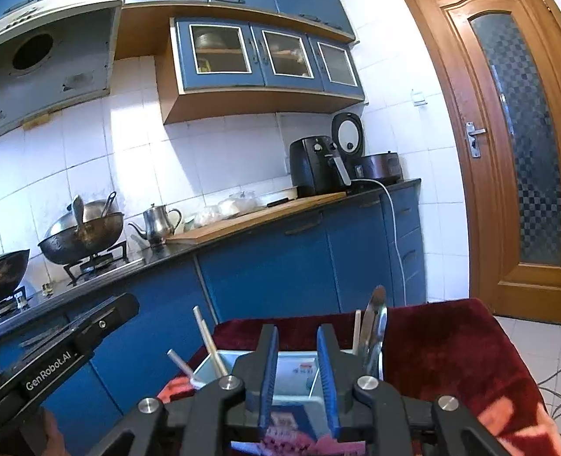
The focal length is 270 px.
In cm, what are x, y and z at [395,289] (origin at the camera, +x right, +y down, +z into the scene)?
(57.2, 29.7, 122.6)

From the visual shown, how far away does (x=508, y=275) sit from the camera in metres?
0.990

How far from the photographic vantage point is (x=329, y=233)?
96.0 centimetres

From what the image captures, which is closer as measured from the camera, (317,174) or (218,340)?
(218,340)

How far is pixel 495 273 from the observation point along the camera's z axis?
105.3 centimetres

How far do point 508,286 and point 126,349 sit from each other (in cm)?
162.7

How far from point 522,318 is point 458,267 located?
501mm

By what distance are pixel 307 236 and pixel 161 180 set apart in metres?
0.695

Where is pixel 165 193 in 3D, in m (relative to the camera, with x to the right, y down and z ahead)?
(-0.507, -0.162, 1.106)

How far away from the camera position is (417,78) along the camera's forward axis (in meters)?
1.165

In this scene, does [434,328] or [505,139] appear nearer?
[434,328]

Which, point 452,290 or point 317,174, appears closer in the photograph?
point 317,174

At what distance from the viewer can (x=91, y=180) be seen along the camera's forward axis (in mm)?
914

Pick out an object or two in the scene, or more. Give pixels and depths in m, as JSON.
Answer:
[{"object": "metal knife", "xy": [378, 327], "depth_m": 0.217}]

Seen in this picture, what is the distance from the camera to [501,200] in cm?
97.1

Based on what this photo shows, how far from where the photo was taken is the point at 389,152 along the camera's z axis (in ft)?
4.266

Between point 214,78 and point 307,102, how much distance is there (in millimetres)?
598

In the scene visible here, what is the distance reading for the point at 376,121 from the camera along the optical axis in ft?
4.798
